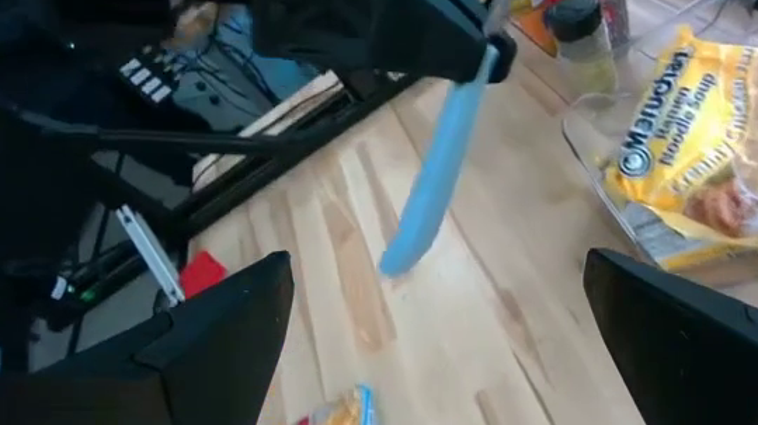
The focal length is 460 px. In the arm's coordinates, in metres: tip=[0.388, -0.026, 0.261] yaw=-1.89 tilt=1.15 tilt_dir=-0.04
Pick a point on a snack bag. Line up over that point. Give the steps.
Snack bag: pixel (741, 108)
Going straight down, the gripper lands: below the picture
Offset right in the picture ≈ 0.127 m
Offset up in the picture ≈ 0.171 m
Picture right, in the arm's axes = (cos(yaw), sin(yaw)) = (cos(-1.89), sin(-1.89)) = (-0.314, -0.949)
Picture up, in the arm's axes = (-sin(yaw), cos(yaw)) = (0.949, -0.314)
Move = offset right × picture right + offset up × picture up = 0.127 × (-0.314, -0.949) + 0.171 × (0.949, -0.314) = (0.122, -0.174) m
Goal = tip + move = (0.388, -0.026) + (0.122, -0.174) = (0.510, -0.200) m
Length of the move = √(0.122² + (-0.174)²) = 0.213 m
Lined up to begin with (within 0.02 m)? 0.213 ≥ 0.02, so no
